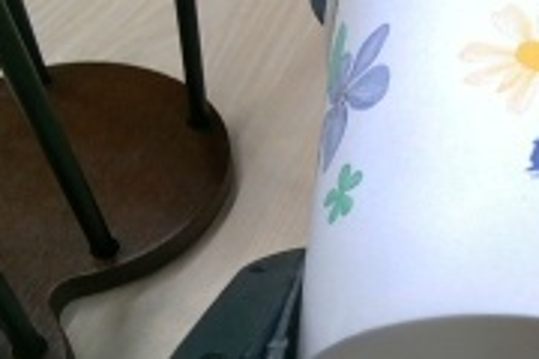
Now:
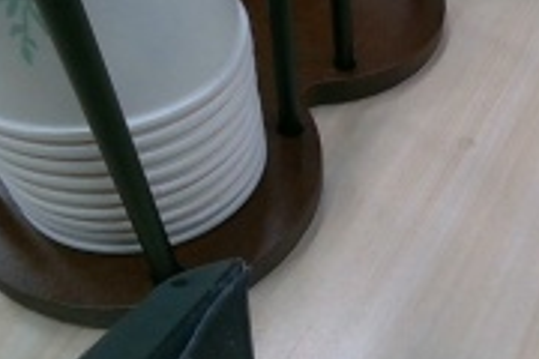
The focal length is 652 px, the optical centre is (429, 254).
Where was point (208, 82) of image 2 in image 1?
out of view
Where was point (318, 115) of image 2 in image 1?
[79, 311]
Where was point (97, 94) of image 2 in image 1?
out of view
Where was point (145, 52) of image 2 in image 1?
out of view
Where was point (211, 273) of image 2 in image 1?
on the gripper
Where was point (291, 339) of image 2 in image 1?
out of view
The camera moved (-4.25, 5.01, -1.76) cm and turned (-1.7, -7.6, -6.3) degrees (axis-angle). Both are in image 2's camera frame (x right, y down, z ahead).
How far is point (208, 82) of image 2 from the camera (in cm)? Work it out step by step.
Match in image 1: out of view, so can't triangulate
Depth by eye ≈ 15.2 cm
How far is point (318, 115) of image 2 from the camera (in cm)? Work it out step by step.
Match in image 1: (79, 311)
Lens distortion: small
Without the rotation = (79, 311) rotated by (1.7, 7.6, 6.3) degrees = (181, 257)
Disparity in y = 257 - 115 = 142 px
Pixels from centre = 257 - 254 = 3 px
Depth = (focal length * move down - pixels from centre * move ahead) / disparity = (652 * 5.01 - 3 * (-1.76)) / 142 = (3266.52 - (-5.28)) / 142 = 3271.8 / 142 = 23.0 cm
